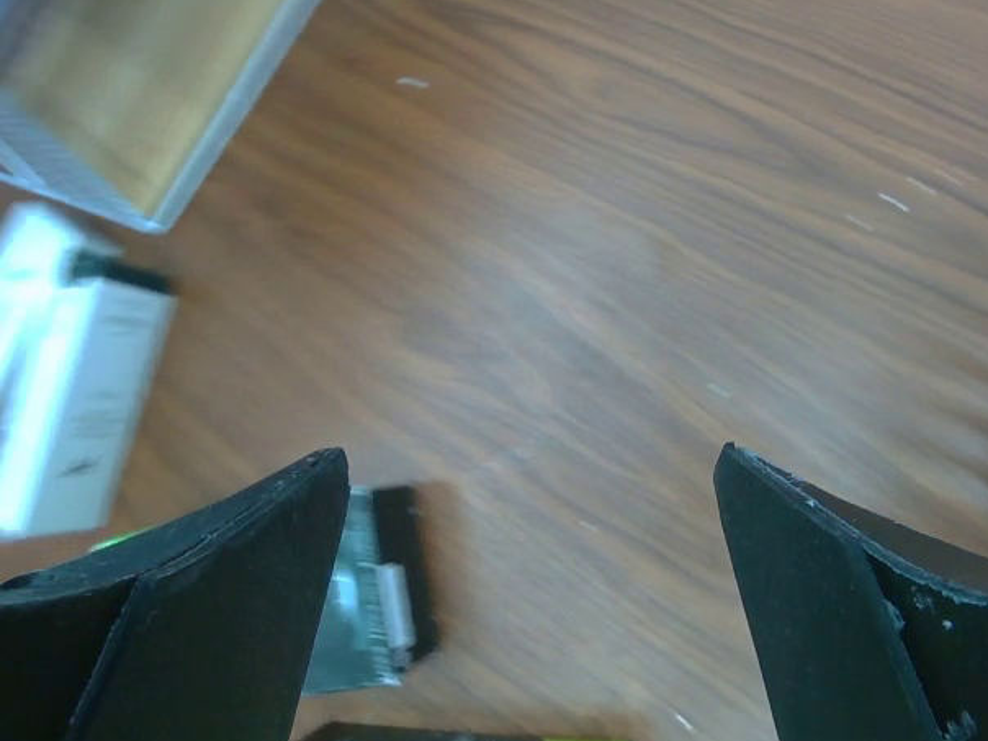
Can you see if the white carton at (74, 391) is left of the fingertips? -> yep
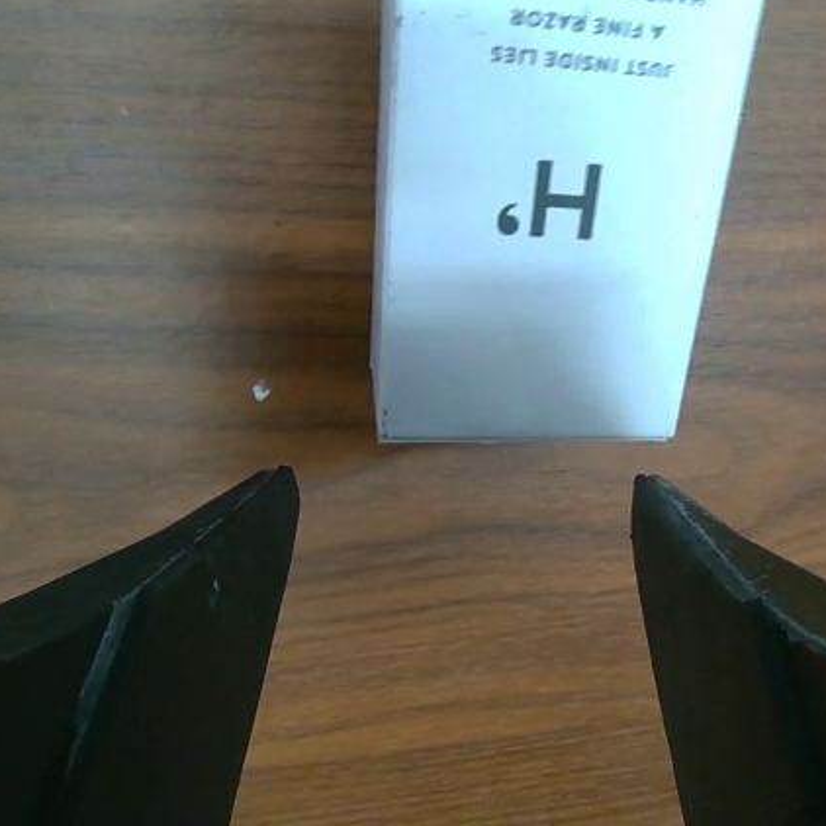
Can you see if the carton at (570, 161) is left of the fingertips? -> nope
